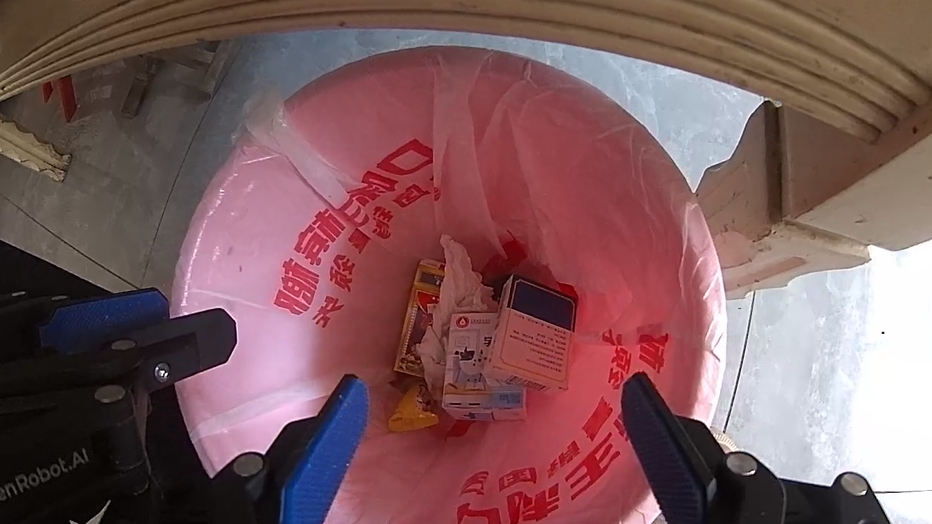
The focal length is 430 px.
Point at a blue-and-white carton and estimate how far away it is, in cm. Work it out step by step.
Pixel: (534, 336)
Edges: (524, 386), (545, 285)
Apparent size = √((545 − 524)² + (386 − 285)²) = 103 px
Physical size ≈ 8.3 cm
Distance from the camera = focal length × physical size ÷ apparent size = 430 × 8.3 ÷ 103 = 34.7 cm
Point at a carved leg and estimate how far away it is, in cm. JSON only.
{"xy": [769, 204], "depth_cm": 14.9}
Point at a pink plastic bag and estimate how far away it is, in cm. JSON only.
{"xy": [569, 191], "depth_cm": 23.1}
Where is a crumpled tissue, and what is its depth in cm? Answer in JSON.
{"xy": [461, 281], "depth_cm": 36.6}
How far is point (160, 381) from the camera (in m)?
0.085
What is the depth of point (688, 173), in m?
0.442
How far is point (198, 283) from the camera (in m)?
0.178
